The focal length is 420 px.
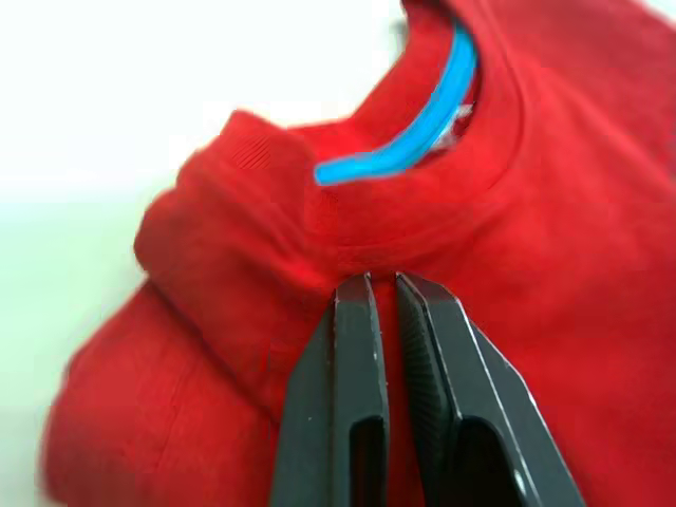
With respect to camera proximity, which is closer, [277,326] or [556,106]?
[277,326]

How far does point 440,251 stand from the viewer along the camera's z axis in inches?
3.93

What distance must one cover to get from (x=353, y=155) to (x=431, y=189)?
2.4 centimetres

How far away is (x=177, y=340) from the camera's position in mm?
88

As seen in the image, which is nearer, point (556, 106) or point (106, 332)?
point (106, 332)

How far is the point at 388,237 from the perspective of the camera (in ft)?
0.324

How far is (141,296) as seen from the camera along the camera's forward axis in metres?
0.091

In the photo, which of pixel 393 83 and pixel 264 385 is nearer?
pixel 264 385

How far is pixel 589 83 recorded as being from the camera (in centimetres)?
14.6

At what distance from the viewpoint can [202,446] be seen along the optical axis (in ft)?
0.249

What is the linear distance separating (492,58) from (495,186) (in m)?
0.054

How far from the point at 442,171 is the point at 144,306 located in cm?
8.2

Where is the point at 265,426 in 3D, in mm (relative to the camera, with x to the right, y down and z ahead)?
(-14, 33, 80)

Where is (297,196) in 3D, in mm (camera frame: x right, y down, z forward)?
(-10, -13, 98)

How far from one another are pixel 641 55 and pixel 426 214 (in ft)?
0.393

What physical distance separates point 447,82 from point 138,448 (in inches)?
5.10

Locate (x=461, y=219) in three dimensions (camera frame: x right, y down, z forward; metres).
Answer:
(0.031, -0.008, 0.104)

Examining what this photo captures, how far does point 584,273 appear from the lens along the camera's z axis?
0.105 m

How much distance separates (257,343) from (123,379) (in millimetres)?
27

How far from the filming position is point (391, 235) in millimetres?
99

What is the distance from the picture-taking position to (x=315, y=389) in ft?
0.203
